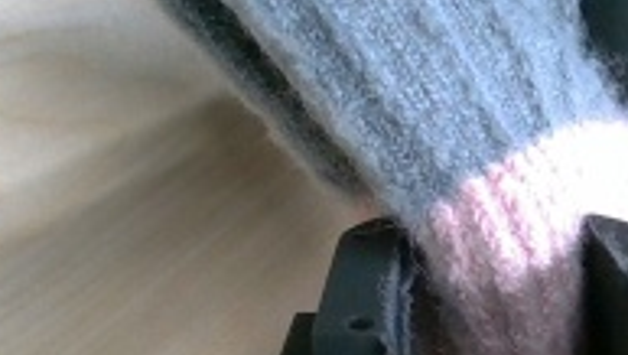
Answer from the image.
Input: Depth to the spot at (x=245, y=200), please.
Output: About 18.3 centimetres.
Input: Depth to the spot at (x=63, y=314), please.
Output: About 14.8 centimetres.
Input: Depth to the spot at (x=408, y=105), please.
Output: About 9.0 centimetres.
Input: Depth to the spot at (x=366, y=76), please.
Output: About 9.0 centimetres.
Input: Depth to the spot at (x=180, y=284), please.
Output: About 16.4 centimetres.
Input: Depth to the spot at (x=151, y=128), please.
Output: About 17.6 centimetres.
